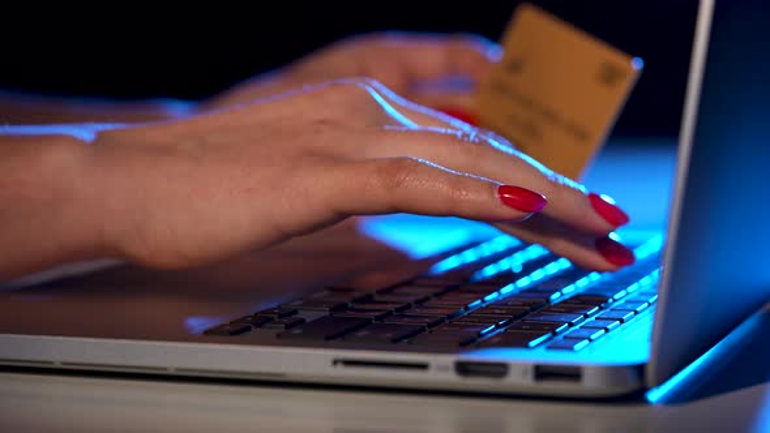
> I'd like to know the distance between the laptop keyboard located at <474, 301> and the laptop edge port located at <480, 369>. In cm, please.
7.6 cm.
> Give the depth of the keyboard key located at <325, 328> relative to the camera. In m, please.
0.478 m.
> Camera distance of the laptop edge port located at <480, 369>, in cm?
44.4 cm.
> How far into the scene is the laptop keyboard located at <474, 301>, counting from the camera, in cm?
51.9 cm.
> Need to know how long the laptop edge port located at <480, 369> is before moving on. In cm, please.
1.4 cm.
